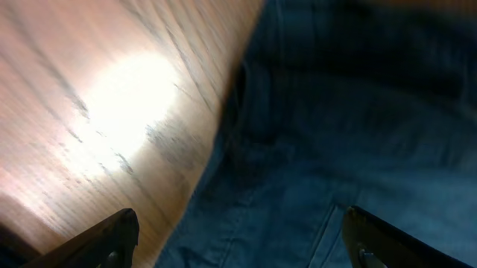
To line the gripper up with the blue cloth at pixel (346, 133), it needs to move 73 millimetres right.
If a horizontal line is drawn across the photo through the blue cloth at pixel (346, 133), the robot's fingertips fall below it.
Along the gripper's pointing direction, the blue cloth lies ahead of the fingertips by 78 millimetres.
